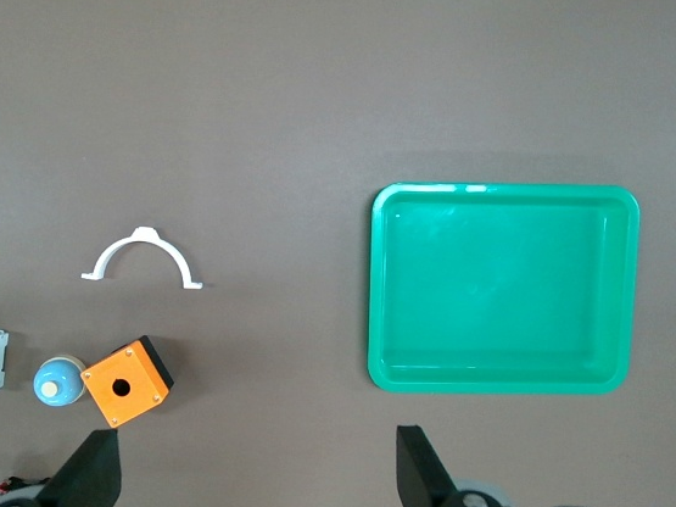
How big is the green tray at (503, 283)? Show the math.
Actual size ≈ 32.8 cm
Edge pixels: (370, 286), (633, 291)
Size in pixels = √((633 - 370)² + (291 - 286)²) = 263 px
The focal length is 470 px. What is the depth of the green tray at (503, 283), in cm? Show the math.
Distance from the camera = focal length · actual size / size in pixels = 470 · 32.8 / 263 = 58.6 cm
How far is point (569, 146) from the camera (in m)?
0.596
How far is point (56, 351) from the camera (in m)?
0.619
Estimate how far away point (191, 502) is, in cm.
63.7
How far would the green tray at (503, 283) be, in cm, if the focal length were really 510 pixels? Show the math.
Distance from the camera = focal length · actual size / size in pixels = 510 · 32.8 / 263 = 63.6 cm
